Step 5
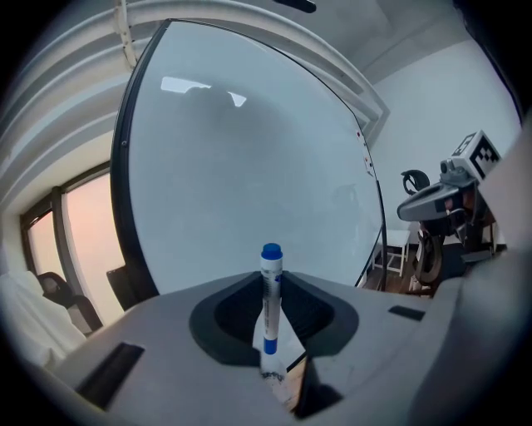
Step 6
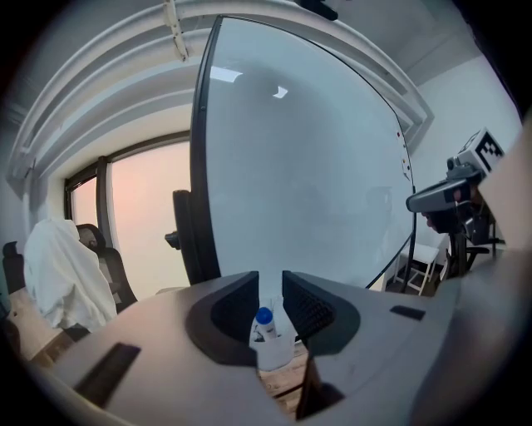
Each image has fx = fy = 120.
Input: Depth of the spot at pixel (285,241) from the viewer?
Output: Roughly 7.1in from the viewpoint.
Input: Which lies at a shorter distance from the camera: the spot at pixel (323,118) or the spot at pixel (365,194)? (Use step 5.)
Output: The spot at pixel (323,118) is nearer.
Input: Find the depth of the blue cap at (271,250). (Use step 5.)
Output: Looks like 3.6in.
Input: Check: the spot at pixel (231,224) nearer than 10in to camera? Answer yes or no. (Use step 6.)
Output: yes
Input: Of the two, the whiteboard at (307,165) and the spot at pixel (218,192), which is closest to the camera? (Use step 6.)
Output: Pretty sure it's the spot at pixel (218,192).
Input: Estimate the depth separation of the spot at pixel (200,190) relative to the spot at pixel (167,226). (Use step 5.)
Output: That's about 0.8in.
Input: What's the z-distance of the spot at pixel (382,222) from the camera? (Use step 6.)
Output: Maybe 12.5in.
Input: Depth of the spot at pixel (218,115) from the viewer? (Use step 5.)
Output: Maybe 5.3in.
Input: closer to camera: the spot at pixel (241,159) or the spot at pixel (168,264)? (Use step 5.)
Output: The nearer one is the spot at pixel (168,264).
